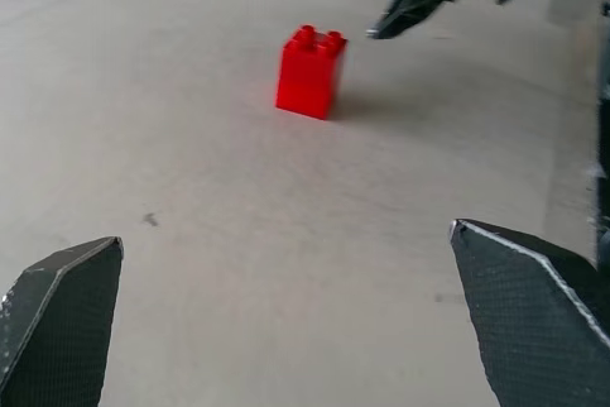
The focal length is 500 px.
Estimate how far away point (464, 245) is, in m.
0.095
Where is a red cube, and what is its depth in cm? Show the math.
Position in the image: (311, 56)
Endpoints: (301, 113), (317, 34)
Apparent span = sqrt((317 - 301)^2 + (113 - 34)^2) = 81 px
Real span: about 4.4 cm
Depth = focal length * real span / apparent span = 500 * 4.4 / 81 = 27.2 cm
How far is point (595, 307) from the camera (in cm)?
6.5
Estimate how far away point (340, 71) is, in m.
0.285
